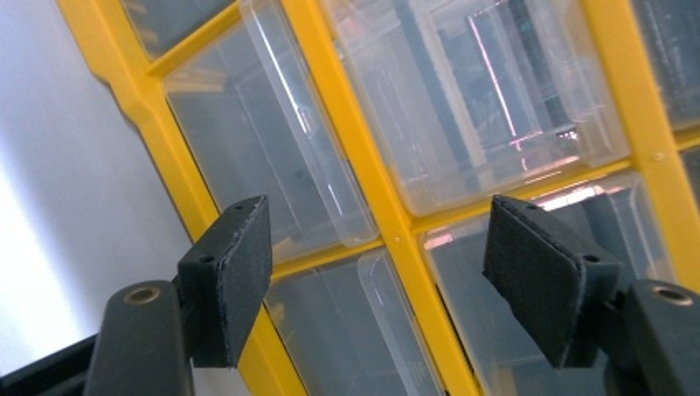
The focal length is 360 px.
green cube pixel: no green cube in view
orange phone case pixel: not visible
viewer distance to the yellow divider at (364, 165): 6 inches
